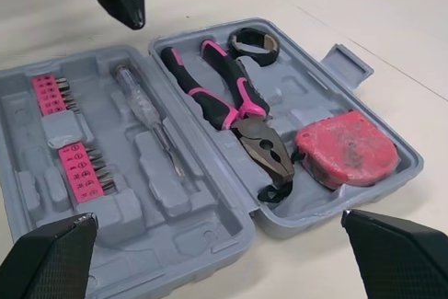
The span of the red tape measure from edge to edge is 63 mm.
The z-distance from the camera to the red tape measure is 231 mm.
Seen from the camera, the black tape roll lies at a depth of 320 mm.
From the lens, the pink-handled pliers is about 244 mm away.
